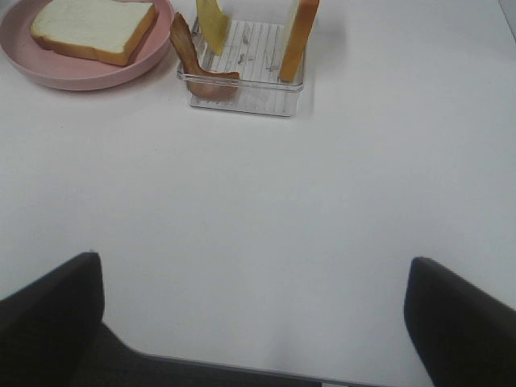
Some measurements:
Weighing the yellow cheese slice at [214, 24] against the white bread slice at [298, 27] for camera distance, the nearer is the white bread slice.
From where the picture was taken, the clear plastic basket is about 51.2cm away.
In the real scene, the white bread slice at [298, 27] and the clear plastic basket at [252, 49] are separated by 10.8cm, point to point.
